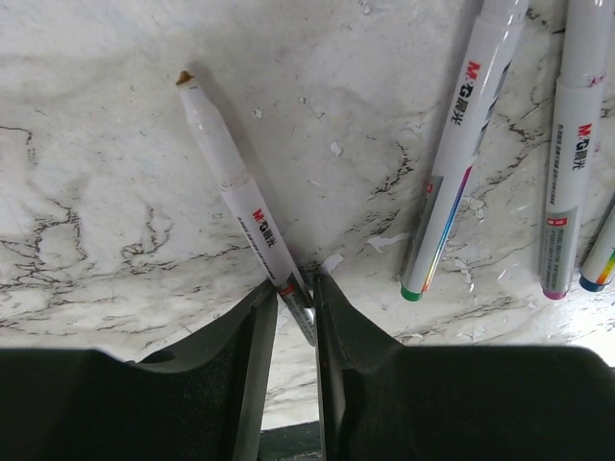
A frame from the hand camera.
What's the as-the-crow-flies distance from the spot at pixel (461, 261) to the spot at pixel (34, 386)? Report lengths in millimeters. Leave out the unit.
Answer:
142
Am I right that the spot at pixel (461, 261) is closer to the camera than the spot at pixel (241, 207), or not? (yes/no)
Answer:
No
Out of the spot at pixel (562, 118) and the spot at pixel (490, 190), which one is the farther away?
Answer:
spot at pixel (490, 190)
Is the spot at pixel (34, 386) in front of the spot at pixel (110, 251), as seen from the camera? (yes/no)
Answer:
Yes
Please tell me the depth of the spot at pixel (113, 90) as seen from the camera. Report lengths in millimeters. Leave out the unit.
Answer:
88
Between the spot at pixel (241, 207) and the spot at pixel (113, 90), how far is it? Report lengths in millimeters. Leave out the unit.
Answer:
42
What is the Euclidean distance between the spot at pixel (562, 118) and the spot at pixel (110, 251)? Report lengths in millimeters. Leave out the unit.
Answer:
142
